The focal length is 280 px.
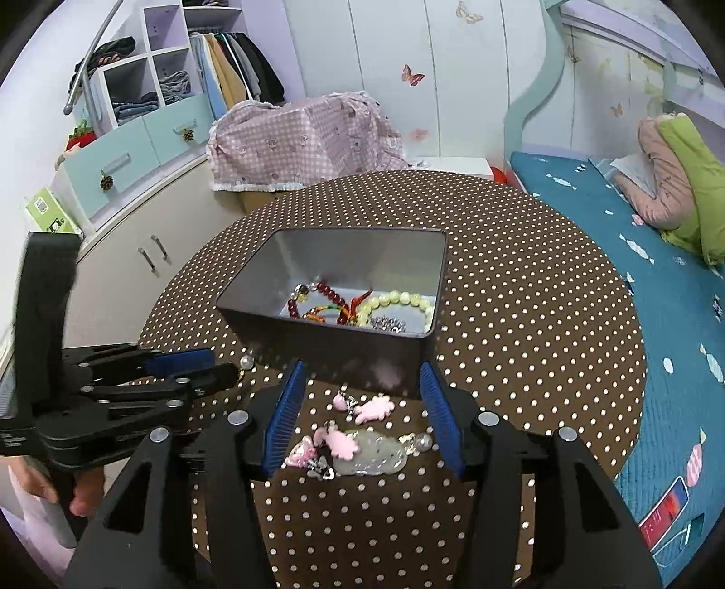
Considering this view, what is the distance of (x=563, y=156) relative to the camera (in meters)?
1.131

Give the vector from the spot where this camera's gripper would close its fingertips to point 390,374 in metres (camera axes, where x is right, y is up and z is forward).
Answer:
(0.015, -0.008, 0.024)

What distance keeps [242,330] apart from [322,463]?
101mm

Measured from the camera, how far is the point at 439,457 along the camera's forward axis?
138 mm

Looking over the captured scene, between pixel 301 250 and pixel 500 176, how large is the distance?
141.7 cm

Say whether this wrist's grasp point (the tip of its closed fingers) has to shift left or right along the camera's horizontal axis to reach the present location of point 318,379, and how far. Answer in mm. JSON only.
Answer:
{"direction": "left", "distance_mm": 32}

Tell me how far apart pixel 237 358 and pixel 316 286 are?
3.87 inches

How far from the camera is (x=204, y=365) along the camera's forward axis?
0.188 metres

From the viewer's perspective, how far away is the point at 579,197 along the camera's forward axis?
0.833 m

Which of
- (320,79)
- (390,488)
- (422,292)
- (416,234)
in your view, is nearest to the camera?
(390,488)

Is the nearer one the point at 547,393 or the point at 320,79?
the point at 547,393

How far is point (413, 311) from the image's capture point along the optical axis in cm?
22.0

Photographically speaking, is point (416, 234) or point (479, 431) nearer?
point (479, 431)

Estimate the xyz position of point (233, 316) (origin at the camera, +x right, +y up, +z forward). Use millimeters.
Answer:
(-82, -14, 166)

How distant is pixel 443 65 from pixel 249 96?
978 millimetres

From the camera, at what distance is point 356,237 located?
210 mm

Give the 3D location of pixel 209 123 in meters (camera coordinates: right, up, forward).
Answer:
(-0.674, 0.756, 0.932)

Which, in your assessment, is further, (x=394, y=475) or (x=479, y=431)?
(x=394, y=475)

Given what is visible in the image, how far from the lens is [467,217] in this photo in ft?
1.037

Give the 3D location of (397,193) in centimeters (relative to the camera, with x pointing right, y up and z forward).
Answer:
(5.2, 14.9, 39.2)

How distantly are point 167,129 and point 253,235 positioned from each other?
0.913m

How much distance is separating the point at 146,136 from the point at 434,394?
3.905 ft

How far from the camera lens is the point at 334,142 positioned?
949mm

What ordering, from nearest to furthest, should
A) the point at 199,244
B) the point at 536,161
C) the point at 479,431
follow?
the point at 479,431
the point at 199,244
the point at 536,161

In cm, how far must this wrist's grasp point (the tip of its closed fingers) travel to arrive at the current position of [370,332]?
1.9

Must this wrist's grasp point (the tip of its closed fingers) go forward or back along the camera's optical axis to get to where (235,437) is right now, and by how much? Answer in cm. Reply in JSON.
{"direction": "back", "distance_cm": 6.4}

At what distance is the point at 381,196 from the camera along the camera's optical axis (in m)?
0.393
